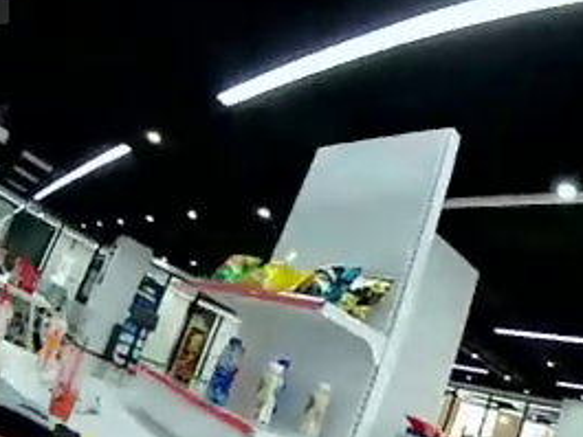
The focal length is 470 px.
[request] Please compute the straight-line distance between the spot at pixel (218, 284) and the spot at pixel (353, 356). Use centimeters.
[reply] 52
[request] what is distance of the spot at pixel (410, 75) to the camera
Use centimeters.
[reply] 270
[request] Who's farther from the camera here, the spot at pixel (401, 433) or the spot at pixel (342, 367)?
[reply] spot at pixel (401, 433)
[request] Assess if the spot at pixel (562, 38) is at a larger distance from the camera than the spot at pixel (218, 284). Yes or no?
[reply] Yes.
